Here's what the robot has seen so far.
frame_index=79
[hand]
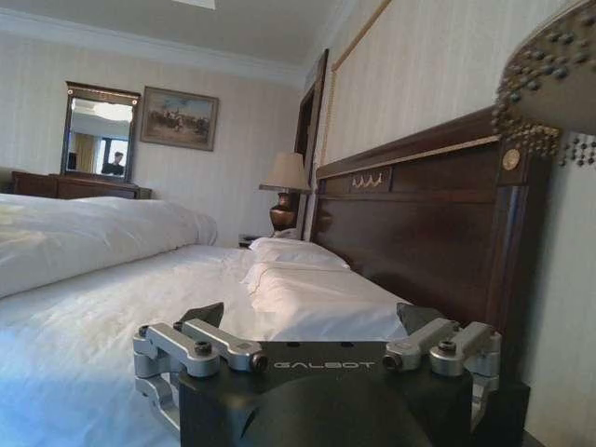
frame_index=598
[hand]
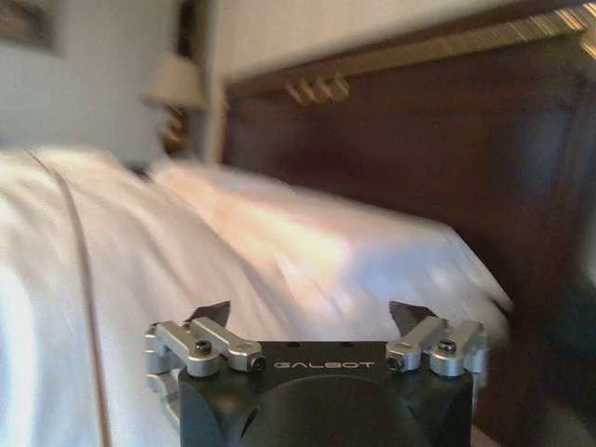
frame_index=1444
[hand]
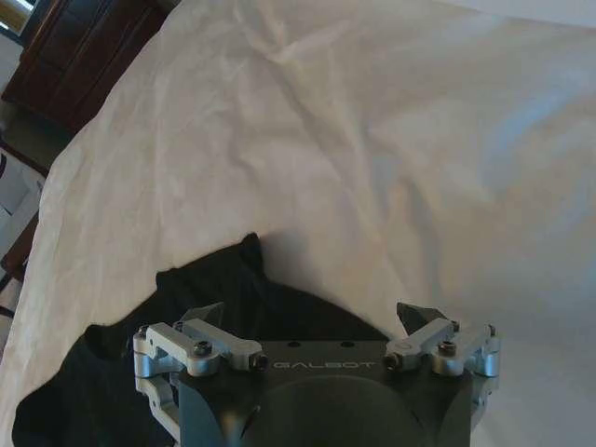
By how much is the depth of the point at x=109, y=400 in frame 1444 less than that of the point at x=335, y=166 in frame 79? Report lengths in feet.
5.5

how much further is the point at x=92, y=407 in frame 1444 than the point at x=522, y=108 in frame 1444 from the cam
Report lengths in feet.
0.7

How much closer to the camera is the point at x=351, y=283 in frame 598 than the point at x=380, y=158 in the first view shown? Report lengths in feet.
2.9

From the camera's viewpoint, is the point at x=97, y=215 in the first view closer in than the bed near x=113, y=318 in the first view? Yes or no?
no

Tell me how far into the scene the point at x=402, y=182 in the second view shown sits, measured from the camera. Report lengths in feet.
3.4

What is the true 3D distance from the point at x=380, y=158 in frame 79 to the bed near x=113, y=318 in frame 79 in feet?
3.6

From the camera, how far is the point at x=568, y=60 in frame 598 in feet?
2.3

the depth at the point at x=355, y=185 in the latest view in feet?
1.1

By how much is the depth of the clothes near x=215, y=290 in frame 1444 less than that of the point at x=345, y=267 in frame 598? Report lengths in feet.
0.6

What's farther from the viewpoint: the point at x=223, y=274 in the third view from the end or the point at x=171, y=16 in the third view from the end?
point at x=171, y=16 in the third view from the end

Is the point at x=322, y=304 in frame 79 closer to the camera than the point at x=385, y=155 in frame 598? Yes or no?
yes

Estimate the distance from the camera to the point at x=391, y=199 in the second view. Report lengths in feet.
3.6

